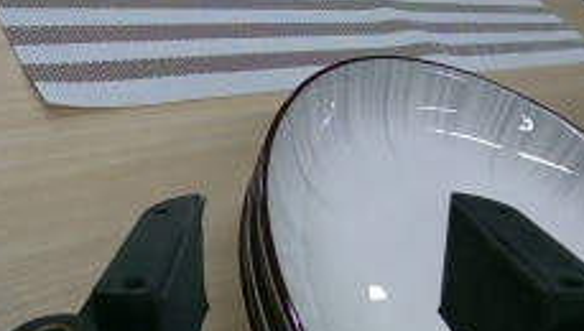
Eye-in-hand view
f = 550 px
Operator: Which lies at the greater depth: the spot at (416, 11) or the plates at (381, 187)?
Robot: The spot at (416, 11) is further away.
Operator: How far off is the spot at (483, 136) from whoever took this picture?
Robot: 9 in.
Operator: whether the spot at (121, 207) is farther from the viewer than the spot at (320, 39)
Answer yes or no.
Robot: No
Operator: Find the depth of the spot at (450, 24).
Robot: Depth: 15 in.
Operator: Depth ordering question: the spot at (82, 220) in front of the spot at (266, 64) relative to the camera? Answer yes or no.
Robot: Yes
